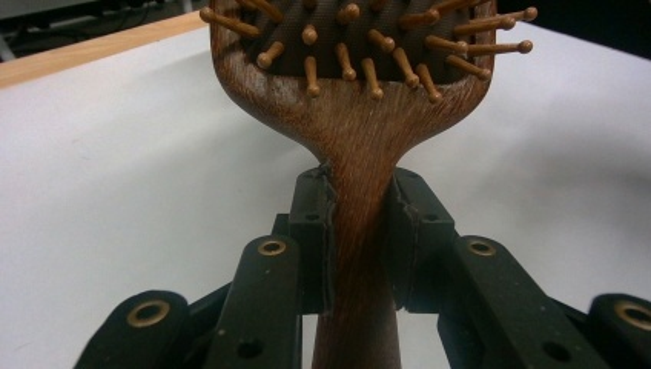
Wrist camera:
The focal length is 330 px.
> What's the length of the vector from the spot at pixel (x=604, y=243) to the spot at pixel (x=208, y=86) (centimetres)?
Roughly 32.6 cm.
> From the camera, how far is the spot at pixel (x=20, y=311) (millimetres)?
Roughly 160 mm.
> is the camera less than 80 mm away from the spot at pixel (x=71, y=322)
Nope.
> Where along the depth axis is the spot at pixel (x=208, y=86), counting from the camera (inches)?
Roughly 11.9 in.
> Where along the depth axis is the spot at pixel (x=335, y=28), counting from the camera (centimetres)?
Roughly 8.9 cm.
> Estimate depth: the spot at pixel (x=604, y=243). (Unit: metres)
Roughly 0.212 m.
